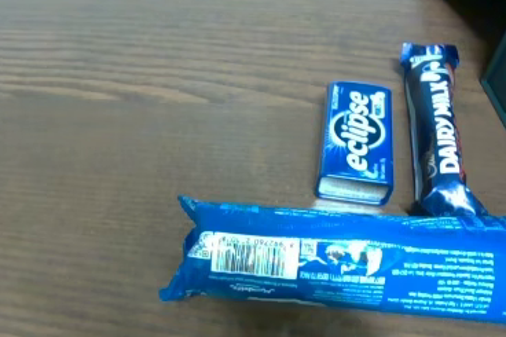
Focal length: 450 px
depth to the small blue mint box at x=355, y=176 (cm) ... 23
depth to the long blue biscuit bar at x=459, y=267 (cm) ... 18
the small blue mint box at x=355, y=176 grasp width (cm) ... 4
